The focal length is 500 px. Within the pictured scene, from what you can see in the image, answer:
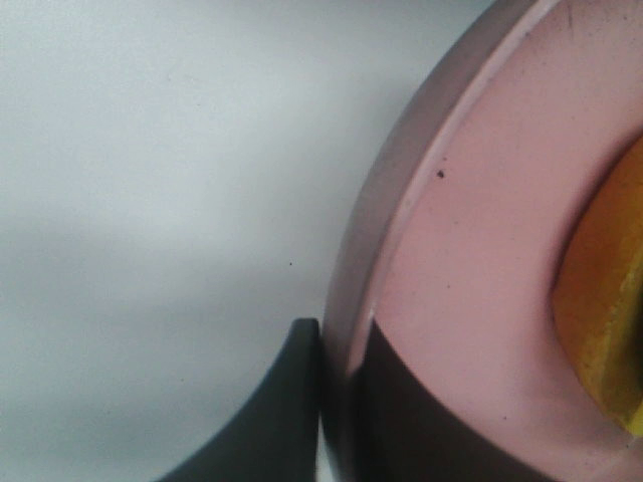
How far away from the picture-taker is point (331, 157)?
0.771ft

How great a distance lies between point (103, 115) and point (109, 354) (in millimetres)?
94

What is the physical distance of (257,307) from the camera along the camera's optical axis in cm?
23.0

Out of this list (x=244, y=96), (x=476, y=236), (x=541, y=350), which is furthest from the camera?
(x=244, y=96)

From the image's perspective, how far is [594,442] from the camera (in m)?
0.161

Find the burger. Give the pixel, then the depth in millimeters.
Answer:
(603,321), 130 millimeters

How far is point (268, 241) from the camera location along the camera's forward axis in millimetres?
227

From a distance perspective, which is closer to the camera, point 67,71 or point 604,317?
point 604,317

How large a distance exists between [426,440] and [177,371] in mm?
170

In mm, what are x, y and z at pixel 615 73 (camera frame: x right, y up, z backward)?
(71, 36, -123)

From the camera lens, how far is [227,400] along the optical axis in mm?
232

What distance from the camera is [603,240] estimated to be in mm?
133

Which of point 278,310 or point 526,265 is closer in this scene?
point 526,265

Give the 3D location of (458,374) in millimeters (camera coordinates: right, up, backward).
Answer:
(36, -39, -131)

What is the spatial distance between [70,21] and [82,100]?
27mm

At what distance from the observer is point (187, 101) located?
0.200 meters

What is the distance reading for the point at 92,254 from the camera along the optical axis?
19.3cm
